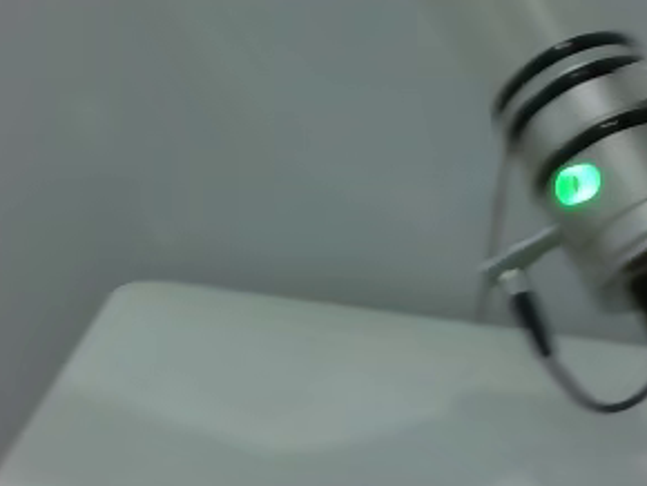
**Give me the depth of the surface at x=433, y=308.**
82.7 cm

**Can you tell how far the surface at x=362, y=146 is from the camera?**
79.6 cm

**I'd like the distance from the camera to the surface at x=21, y=139.**
81.2 cm

**The surface at x=7, y=112 from the surface at x=41, y=157, distance?**
3.3 cm

**What's the depth of the surface at x=41, y=157 in this frame?**
81.5 cm

